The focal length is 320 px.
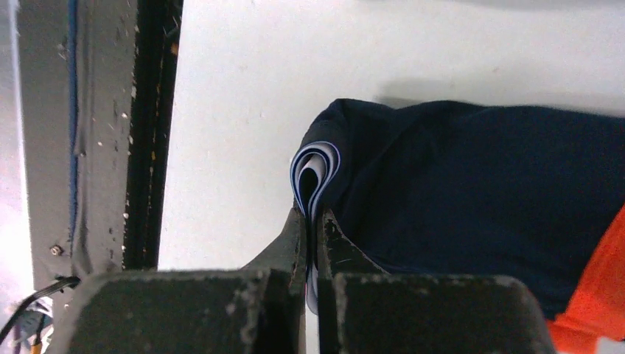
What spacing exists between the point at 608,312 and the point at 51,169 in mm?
393

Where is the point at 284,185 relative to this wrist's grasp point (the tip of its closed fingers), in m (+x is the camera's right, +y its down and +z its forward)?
(-0.019, -0.013, 0.059)

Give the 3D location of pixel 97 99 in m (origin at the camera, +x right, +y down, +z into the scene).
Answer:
(-0.170, -0.061, 0.245)

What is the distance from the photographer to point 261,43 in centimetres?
19.0

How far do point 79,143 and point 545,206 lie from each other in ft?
1.080

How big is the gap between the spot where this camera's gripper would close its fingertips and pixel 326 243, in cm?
5.1

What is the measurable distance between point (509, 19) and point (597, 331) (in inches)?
5.54

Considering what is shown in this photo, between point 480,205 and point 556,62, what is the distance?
2.89 inches

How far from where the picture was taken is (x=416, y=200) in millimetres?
165

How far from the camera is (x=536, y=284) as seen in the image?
0.478 feet

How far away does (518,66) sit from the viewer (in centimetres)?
14.8

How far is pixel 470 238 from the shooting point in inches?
6.21

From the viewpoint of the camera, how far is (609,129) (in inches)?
5.33

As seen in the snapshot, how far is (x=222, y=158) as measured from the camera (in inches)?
8.69

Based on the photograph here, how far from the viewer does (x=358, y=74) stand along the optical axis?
17.5 cm

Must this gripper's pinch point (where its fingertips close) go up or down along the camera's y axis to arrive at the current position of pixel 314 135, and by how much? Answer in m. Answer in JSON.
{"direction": "up", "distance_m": 0.035}

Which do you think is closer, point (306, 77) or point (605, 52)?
point (605, 52)

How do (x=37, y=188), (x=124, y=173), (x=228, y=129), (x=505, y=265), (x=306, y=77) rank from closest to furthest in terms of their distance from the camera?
(x=505, y=265) → (x=306, y=77) → (x=228, y=129) → (x=124, y=173) → (x=37, y=188)

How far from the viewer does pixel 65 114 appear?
25.9 centimetres

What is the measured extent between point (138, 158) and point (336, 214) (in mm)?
175

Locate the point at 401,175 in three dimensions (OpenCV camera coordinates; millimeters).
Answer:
(45, -1, 165)

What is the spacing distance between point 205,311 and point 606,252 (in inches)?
6.65

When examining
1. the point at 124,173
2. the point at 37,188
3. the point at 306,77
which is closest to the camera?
the point at 306,77

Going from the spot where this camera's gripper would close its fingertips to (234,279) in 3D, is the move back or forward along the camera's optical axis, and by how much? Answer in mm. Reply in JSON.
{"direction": "back", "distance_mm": 116}

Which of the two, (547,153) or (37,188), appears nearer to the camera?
(547,153)

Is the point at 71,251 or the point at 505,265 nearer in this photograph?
the point at 505,265

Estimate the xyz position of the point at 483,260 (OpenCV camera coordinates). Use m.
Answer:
(0.083, 0.041, 0.156)
